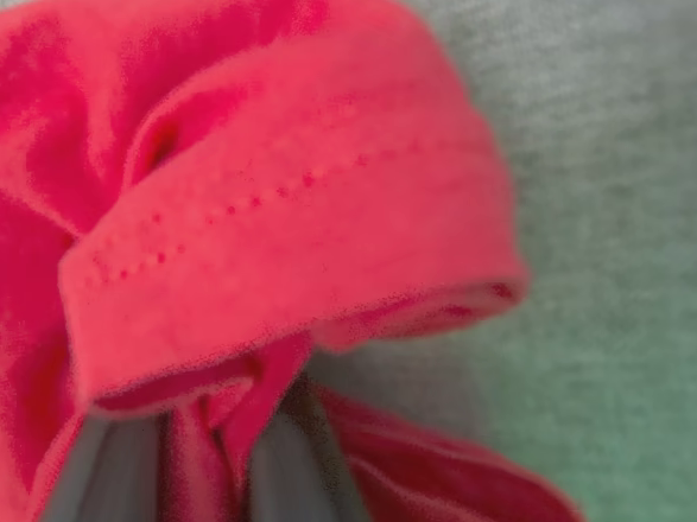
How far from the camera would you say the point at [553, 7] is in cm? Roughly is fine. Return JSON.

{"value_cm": 8}

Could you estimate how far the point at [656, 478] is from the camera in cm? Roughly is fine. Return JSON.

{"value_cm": 8}

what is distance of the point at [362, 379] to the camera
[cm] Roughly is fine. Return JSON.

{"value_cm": 9}

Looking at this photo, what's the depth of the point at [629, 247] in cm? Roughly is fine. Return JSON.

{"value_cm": 8}

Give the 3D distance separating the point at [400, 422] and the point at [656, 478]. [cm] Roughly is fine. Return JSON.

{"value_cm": 3}

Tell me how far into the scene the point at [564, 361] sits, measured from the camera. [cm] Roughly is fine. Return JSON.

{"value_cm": 8}

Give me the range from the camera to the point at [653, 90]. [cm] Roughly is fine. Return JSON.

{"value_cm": 8}

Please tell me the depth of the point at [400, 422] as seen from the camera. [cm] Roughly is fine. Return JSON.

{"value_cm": 9}

